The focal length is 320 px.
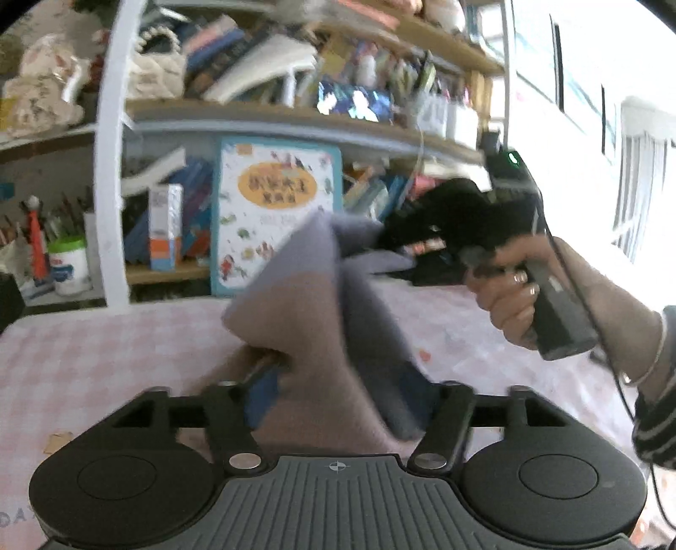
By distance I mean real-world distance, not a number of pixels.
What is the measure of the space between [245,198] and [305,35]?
1.213 feet

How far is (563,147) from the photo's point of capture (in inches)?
55.62

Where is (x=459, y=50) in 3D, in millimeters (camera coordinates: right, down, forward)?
(308, -621, 591)

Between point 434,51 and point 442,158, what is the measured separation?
0.305m

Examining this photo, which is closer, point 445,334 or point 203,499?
point 203,499

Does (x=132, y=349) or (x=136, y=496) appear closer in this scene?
(x=136, y=496)

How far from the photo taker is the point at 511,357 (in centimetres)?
38.7

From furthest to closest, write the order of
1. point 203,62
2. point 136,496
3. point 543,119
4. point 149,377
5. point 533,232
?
1. point 543,119
2. point 203,62
3. point 149,377
4. point 533,232
5. point 136,496

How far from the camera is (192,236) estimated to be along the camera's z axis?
54.1cm

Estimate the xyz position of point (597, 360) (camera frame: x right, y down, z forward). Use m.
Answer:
(0.420, 0.111, 0.376)

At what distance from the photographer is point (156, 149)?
59.9 cm

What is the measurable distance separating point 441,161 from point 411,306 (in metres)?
0.465

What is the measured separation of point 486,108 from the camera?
74.3 cm

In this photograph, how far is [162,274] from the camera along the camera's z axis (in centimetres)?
47.8

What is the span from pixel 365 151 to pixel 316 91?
249 millimetres

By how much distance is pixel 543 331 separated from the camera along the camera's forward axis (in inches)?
6.69

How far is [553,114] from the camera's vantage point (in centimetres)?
130.1

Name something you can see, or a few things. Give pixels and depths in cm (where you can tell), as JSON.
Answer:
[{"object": "soft lavender garment", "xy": [321, 305]}, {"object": "white bookshelf", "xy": [110, 191], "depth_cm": 37.3}, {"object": "large teal picture book", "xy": [275, 220], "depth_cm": 54.1}, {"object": "pink checked tablecloth", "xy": [85, 339], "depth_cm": 32.3}]
